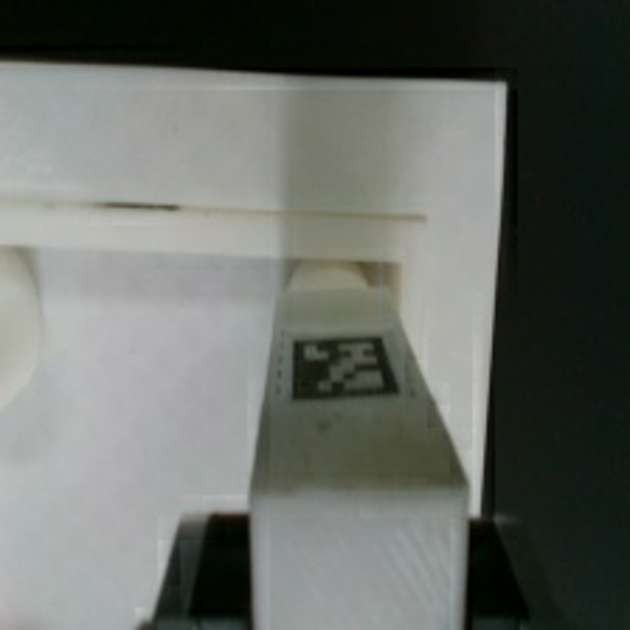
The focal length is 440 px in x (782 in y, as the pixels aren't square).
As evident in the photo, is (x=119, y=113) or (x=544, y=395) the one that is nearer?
(x=119, y=113)

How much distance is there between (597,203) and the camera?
0.495 ft

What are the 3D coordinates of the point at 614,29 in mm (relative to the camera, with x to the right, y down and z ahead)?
(95, -51, 143)

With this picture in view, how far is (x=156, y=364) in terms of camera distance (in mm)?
155

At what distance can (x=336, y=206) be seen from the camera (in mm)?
123

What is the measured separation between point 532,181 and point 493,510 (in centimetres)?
6.9

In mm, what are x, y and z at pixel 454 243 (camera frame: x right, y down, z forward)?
(38, -11, 125)

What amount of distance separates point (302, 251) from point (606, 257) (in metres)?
0.108

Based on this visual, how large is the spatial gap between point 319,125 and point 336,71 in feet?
0.094

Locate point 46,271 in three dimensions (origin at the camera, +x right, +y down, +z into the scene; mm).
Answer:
(-91, -7, 149)

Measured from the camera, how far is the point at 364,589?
0.210 feet

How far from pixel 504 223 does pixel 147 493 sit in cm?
13.7

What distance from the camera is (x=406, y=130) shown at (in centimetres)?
12.0

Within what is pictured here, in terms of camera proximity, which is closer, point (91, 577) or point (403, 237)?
point (403, 237)

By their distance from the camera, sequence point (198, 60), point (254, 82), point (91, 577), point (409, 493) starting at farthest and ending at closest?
point (91, 577) → point (198, 60) → point (254, 82) → point (409, 493)

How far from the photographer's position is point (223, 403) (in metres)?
0.158

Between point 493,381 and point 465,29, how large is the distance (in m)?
0.069

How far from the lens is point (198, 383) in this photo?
157 mm

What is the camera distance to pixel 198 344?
15.5 centimetres

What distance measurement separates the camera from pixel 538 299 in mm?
155

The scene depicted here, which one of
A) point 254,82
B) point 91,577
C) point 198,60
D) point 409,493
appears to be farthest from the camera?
point 91,577

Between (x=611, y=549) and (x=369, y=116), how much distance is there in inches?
5.41

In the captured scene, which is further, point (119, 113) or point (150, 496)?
point (150, 496)
